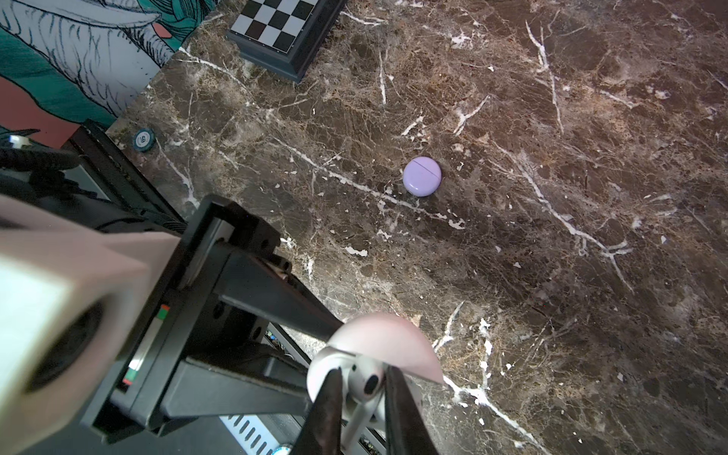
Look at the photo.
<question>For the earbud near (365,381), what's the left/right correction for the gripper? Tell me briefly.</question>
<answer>Probably 0.1 cm to the right.</answer>
